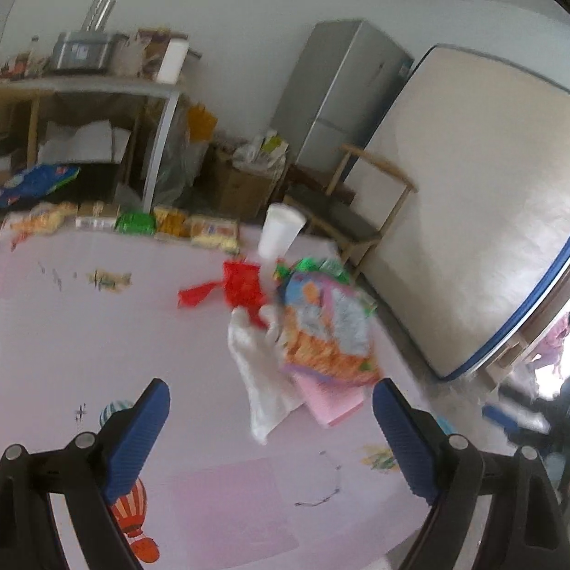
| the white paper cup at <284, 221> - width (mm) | 61 |
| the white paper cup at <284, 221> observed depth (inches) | 19 |
